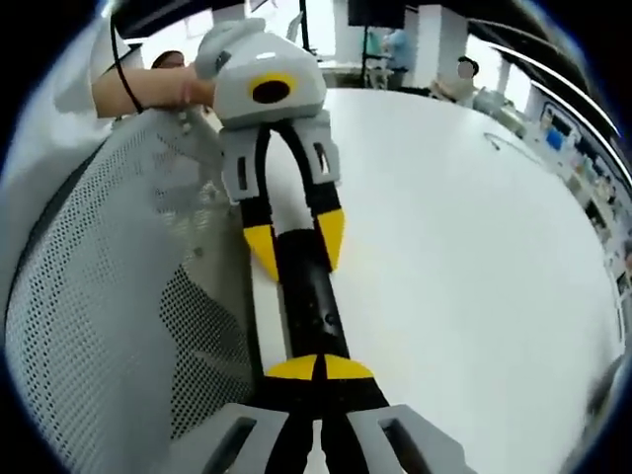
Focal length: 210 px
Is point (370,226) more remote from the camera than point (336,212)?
Yes
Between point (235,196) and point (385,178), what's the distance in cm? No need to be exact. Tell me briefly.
Looks like 20 cm.
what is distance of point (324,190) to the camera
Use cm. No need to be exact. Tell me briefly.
15 cm, roughly.
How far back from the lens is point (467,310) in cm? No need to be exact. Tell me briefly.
Roughly 15 cm from the viewpoint.
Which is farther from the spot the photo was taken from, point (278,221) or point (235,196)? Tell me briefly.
Point (278,221) is more distant.
